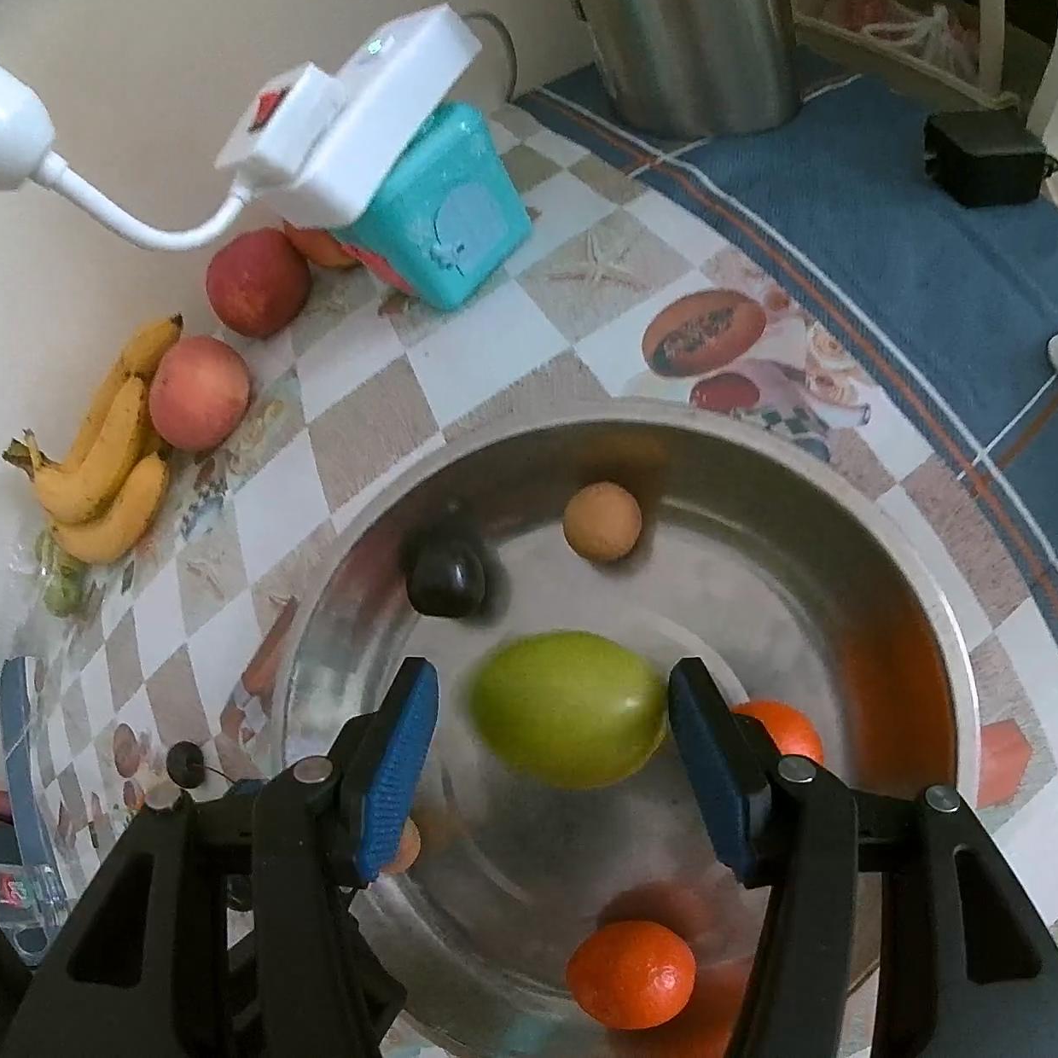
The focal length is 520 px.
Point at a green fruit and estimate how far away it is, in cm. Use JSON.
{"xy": [566, 705], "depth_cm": 10.5}
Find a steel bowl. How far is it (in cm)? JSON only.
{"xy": [765, 570], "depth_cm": 15.7}
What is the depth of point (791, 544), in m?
0.148
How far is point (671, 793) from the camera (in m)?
0.152
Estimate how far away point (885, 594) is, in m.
0.122
